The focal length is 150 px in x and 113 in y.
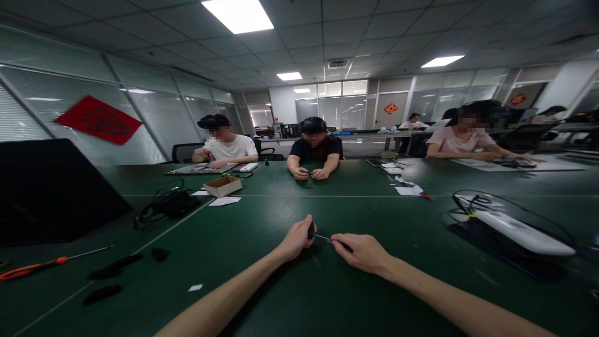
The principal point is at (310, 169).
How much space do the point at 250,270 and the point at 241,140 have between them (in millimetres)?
1340

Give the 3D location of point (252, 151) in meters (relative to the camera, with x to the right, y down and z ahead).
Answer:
(-0.529, -0.215, 1.319)

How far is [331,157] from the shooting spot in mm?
1026

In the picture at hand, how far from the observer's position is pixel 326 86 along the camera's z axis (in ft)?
16.536

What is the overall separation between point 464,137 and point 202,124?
2067 mm

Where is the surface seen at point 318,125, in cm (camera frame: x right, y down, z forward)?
(5.2, -37.7, 95.3)

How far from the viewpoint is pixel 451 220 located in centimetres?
44.2

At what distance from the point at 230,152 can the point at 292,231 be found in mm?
1350

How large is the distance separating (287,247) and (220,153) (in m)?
1.463

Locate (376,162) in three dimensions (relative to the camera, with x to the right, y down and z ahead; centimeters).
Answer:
(46.2, -6.2, 102.0)

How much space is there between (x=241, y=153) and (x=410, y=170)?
53.57 inches

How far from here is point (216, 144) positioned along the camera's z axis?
140.0 cm

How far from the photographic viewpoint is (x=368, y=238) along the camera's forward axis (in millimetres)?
316

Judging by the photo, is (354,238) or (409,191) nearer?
(354,238)

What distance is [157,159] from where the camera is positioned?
3602 millimetres

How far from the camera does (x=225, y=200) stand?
24.58 inches

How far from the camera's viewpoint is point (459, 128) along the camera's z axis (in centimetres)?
108.6

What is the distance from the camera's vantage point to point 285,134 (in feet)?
10.618

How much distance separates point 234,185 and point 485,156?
1.548m
